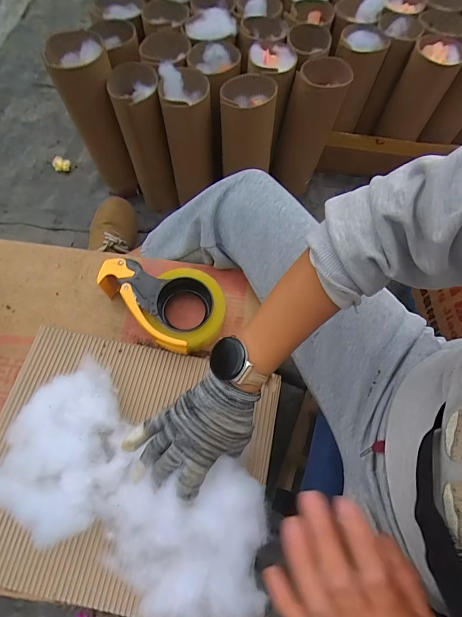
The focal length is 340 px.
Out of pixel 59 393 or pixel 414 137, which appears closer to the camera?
pixel 59 393

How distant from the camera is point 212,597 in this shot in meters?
0.31

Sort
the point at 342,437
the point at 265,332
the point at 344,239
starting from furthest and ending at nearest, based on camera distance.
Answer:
the point at 342,437
the point at 265,332
the point at 344,239

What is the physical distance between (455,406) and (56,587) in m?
0.45

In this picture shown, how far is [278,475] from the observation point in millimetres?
618

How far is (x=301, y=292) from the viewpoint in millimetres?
308

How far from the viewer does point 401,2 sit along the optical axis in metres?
0.70

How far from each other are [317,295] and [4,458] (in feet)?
1.08

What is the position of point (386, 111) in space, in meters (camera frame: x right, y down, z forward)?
(0.357, -0.452, 0.792)

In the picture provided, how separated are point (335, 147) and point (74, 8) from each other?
0.88 meters

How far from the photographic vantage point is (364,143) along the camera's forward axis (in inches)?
32.38

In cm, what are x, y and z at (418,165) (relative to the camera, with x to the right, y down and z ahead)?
(13.6, -10.4, 25.1)

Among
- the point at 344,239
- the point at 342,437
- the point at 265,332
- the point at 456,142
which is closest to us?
the point at 344,239

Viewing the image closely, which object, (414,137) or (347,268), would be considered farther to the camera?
(414,137)

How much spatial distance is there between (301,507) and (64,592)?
12.72 inches

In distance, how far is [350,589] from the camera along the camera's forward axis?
0.671 feet

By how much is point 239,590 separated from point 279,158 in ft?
2.85

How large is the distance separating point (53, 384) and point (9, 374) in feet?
0.45

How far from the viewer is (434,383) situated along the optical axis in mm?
340

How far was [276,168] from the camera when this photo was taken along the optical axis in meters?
0.92

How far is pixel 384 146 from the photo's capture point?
82.8 centimetres

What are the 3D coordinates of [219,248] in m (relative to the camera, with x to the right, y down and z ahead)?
(-0.018, -0.089, 0.513)
